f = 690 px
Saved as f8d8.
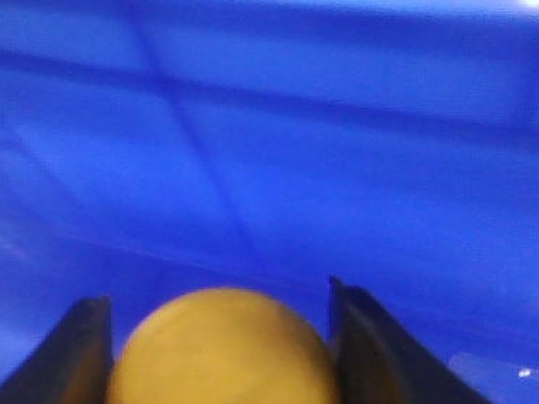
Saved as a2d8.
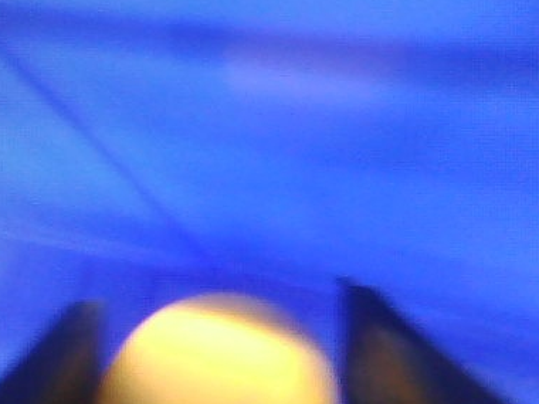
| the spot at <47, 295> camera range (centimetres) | 20.1 |
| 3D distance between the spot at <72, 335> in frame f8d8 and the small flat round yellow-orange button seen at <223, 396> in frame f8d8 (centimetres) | 2.3 |
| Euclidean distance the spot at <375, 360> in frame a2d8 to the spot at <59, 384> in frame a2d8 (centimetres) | 4.0 |
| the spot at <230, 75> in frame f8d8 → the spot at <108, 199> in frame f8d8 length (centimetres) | 10.4 |
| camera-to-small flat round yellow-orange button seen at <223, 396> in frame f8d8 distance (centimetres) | 9.2 |
